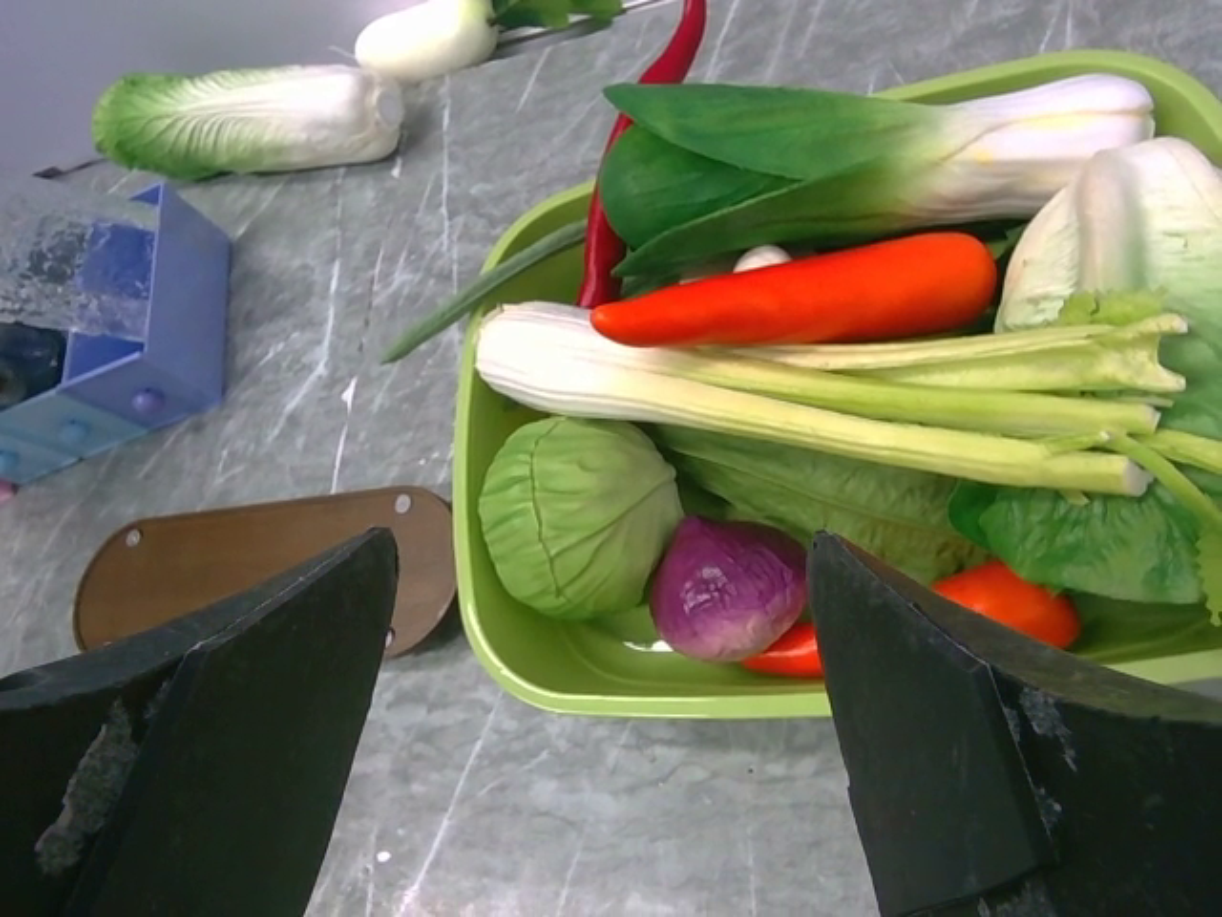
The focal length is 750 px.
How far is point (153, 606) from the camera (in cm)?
48.8
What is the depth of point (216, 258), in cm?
60.9
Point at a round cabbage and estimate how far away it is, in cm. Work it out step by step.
Location: (573, 514)
Edge pixels: (480, 518), (682, 518)
Apparent span = 682 - 480 = 202 px
Physical span ≈ 9.4 cm
Distance from the camera = focal length × physical span / apparent span = 750 × 9.4 / 202 = 34.9 cm
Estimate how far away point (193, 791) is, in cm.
8.1
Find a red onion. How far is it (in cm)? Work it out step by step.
Location: (728, 581)
Edge pixels: (719, 662), (738, 522)
Apparent span = √((738 - 719)² + (662 - 522)²) = 141 px
Physical span ≈ 6.0 cm
Distance from the camera = focal length × physical span / apparent span = 750 × 6.0 / 141 = 31.9 cm
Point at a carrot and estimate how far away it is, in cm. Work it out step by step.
Location: (800, 297)
Edge pixels: (605, 337), (995, 272)
Apparent span = √((995 - 605)² + (337 - 272)²) = 395 px
Physical span ≈ 16.8 cm
Distance from the camera = focal length × physical span / apparent span = 750 × 16.8 / 395 = 31.9 cm
